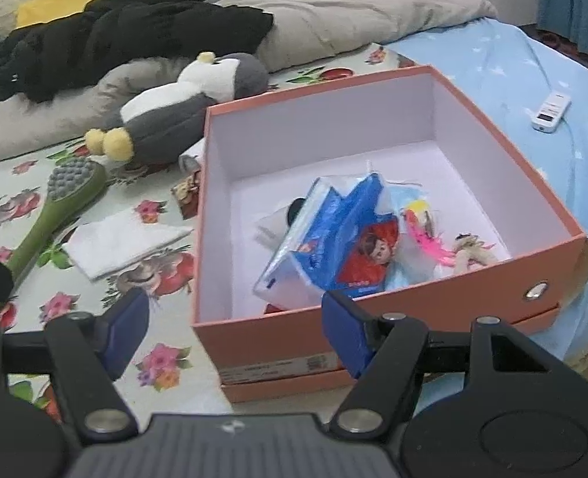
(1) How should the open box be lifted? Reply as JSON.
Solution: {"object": "open box", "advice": "Support it from underneath and keep it level so the contents stay inside."}
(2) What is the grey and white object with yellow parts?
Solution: It is a plush toy.
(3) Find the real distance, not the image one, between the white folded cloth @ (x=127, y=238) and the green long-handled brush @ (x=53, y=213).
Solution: 14.3 centimetres.
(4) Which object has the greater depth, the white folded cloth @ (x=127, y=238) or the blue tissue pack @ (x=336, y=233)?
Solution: The white folded cloth.
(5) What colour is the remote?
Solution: The remote is white.
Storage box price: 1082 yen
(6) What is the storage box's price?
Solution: The storage box costs 1082 yen.
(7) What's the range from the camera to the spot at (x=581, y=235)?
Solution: 28.2 centimetres.
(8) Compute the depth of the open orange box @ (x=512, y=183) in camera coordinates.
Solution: 39.3 centimetres.
